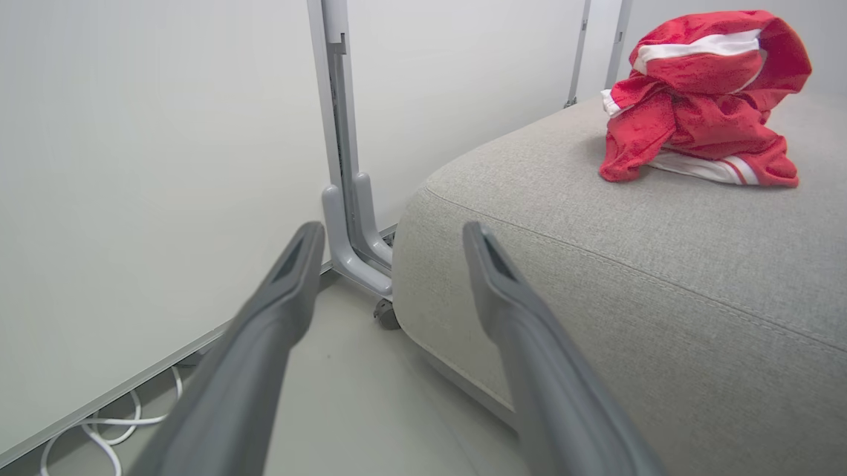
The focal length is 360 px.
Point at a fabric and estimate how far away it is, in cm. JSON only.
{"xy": [719, 62], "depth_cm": 32.0}
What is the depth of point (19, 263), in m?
0.388
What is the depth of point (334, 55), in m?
0.620
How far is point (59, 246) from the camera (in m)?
0.413
